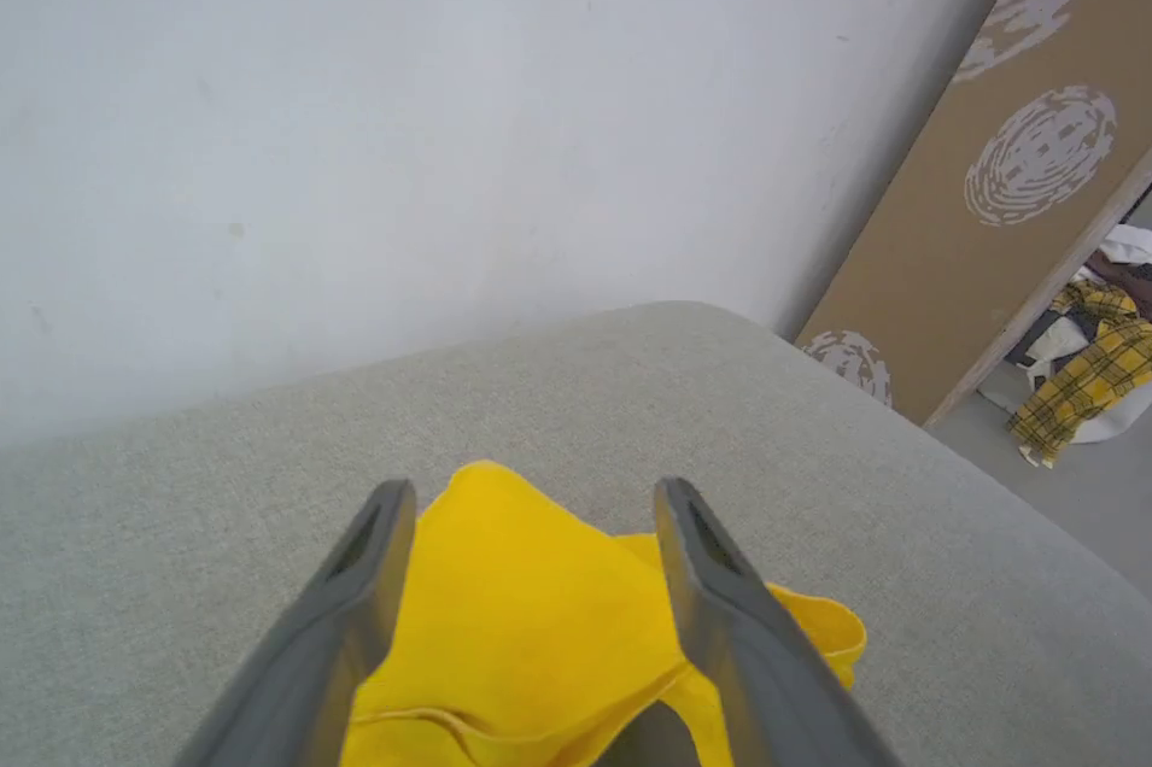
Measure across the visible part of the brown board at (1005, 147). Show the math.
True size: about 23.6 cm
Endpoints: (941, 100), (1098, 216)
Size in the image = sqrt((1098 - 941)^2 + (216 - 100)^2) = 195 px
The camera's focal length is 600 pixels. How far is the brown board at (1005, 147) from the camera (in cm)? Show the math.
Depth = focal length * true size / size in the image = 600 * 23.6 / 195 = 72.6 cm
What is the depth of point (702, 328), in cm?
53.7
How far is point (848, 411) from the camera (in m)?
0.488
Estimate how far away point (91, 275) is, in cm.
36.1
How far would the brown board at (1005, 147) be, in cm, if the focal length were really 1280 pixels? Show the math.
Depth = focal length * true size / size in the image = 1280 * 23.6 / 195 = 154.9 cm
